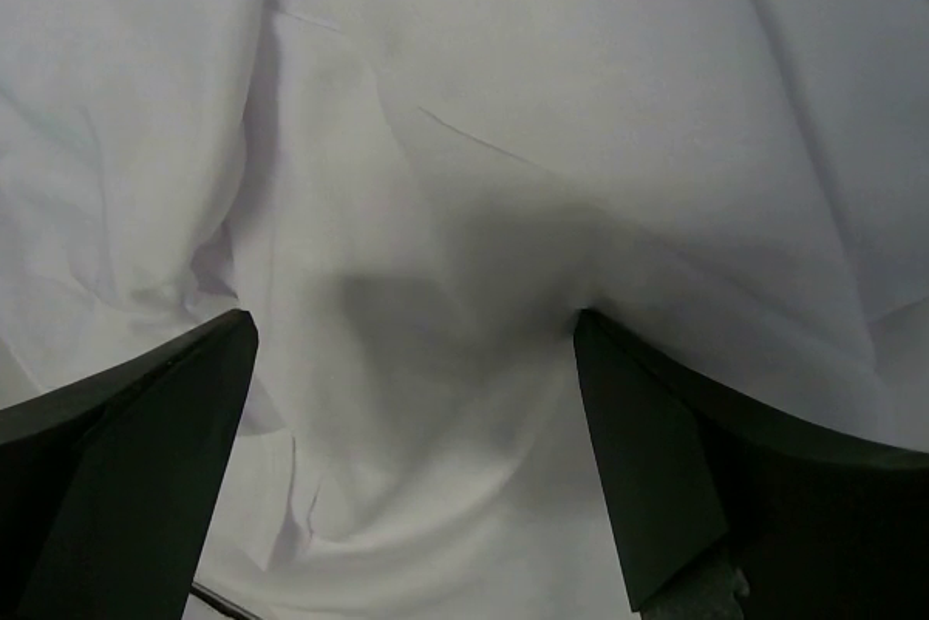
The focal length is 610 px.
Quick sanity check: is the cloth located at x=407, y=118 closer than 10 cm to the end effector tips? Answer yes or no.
Yes.
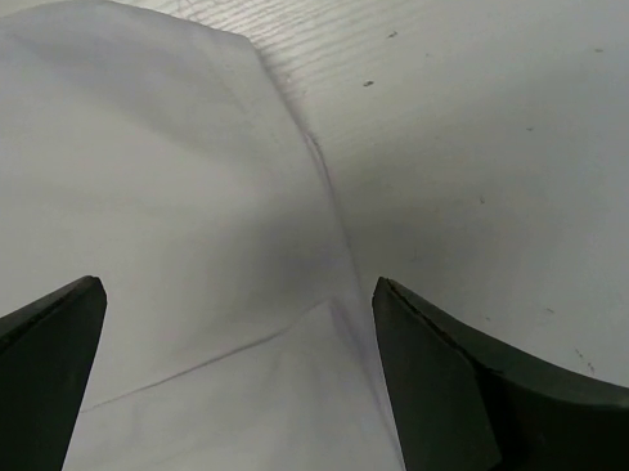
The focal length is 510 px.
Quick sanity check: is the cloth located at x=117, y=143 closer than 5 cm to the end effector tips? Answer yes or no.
No.
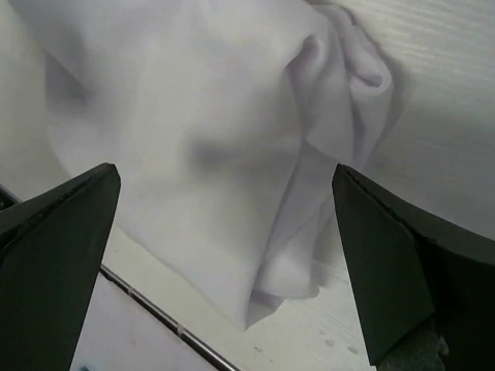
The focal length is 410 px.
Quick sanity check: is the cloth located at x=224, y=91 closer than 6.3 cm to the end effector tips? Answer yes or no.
Yes.
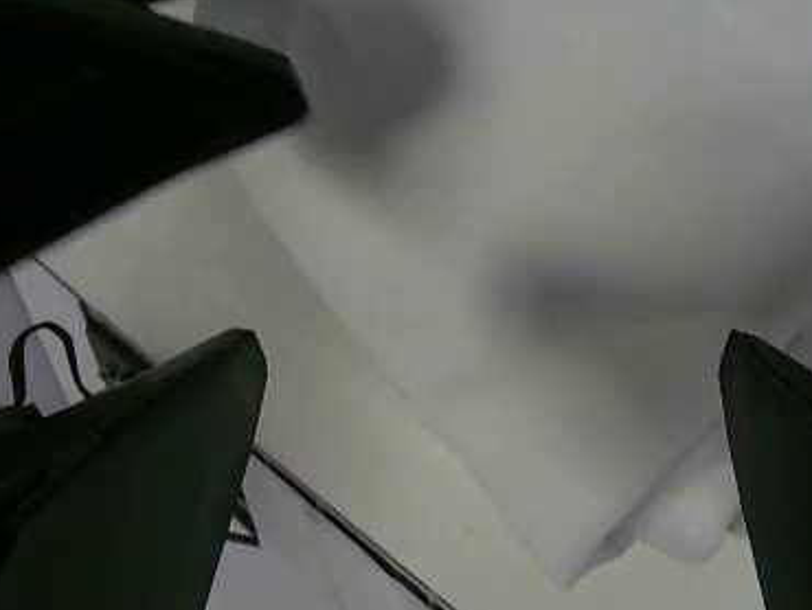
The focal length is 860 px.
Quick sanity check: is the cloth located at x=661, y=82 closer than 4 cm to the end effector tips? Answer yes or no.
No.
